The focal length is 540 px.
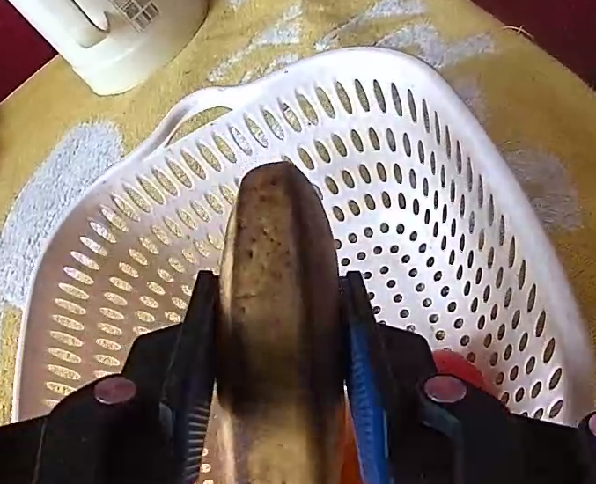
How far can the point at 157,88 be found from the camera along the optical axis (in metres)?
0.357

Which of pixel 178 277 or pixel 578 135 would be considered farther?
pixel 178 277

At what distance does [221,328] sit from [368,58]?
10.6cm

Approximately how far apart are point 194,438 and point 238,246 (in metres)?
0.041

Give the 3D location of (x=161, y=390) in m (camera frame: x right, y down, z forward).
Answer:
(-0.022, 0.025, 0.085)

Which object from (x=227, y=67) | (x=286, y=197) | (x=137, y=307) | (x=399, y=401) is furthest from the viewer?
(x=227, y=67)

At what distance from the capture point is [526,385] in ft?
0.416

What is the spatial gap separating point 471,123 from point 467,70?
130 mm

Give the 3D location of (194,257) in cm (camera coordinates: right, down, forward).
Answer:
(-4.4, 0.7, 22.9)

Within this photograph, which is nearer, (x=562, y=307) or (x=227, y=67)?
(x=562, y=307)

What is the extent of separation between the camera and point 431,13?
11.05 inches

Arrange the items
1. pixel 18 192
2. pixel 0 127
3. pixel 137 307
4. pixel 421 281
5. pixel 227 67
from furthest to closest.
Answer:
pixel 0 127, pixel 18 192, pixel 227 67, pixel 137 307, pixel 421 281

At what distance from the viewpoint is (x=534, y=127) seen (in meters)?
0.212

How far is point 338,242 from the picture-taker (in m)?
0.222

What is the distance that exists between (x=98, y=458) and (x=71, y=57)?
38.6cm

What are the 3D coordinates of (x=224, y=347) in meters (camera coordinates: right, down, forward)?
(-0.014, 0.020, 0.101)

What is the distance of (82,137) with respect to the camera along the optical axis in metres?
0.385

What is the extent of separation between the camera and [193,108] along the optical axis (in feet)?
0.654

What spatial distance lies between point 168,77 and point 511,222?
298mm

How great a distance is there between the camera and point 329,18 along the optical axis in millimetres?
310

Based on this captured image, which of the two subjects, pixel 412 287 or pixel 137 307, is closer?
pixel 412 287

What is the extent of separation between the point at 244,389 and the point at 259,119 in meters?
0.119

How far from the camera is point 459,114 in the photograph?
136mm
